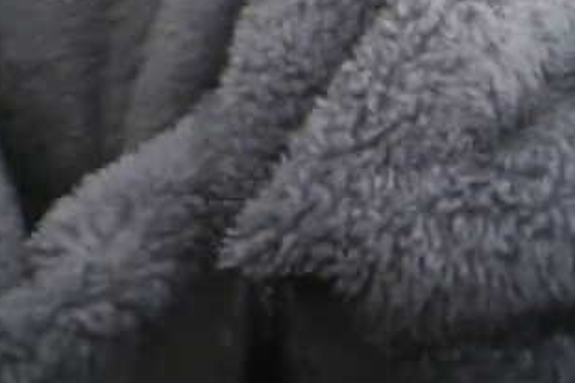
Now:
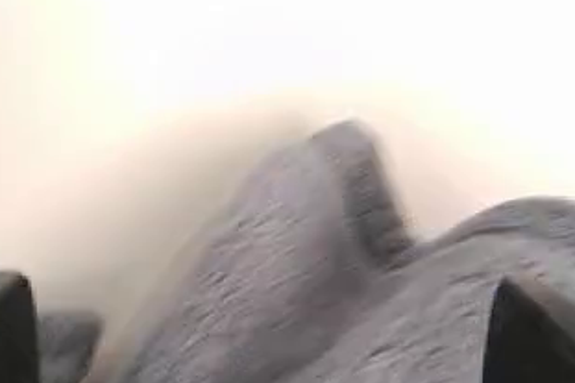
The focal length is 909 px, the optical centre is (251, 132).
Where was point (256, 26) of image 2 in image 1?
out of view
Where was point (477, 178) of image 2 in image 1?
out of view
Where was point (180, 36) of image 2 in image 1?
out of view
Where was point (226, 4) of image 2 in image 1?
out of view
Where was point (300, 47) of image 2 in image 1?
out of view
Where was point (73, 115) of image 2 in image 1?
out of view
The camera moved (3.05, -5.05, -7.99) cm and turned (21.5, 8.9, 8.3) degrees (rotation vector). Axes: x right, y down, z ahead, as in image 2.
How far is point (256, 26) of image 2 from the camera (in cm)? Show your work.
Same point in image 1: out of view, so can't triangulate
Depth: about 31.5 cm
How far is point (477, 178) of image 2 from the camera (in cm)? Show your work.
Same point in image 1: out of view, so can't triangulate
Depth: about 30.3 cm
